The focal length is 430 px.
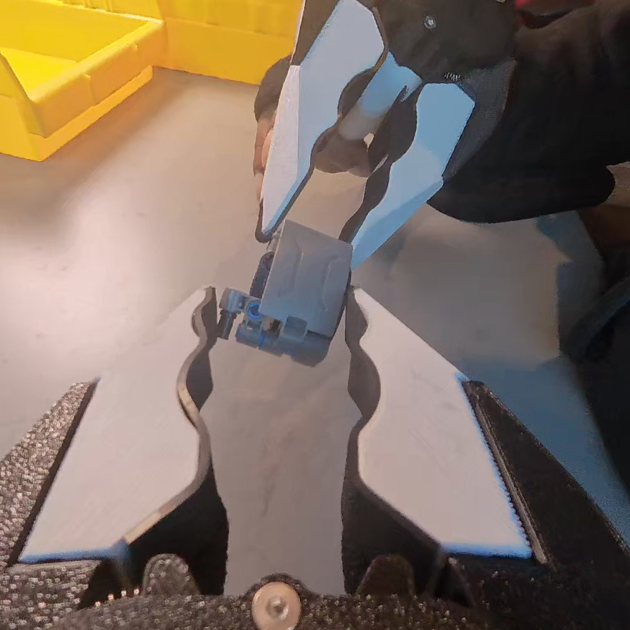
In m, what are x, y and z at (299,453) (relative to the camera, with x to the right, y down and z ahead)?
(-0.008, 0.066, 0.197)

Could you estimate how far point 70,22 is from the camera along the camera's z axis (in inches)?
17.00

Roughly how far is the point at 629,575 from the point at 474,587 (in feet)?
0.07

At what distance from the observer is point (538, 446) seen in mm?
80

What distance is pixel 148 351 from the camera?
100 mm

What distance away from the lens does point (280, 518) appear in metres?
0.18

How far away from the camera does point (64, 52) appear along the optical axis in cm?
45.2

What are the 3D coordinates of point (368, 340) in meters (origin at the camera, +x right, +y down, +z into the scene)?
(0.013, 0.007, 0.108)

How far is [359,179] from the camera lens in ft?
1.21

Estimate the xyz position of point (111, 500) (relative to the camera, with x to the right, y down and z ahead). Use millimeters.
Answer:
(-33, 30, 65)

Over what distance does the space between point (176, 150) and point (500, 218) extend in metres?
0.27

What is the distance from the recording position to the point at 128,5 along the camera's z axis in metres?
0.42

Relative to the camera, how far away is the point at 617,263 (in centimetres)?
31.5

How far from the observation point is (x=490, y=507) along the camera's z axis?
0.07 metres
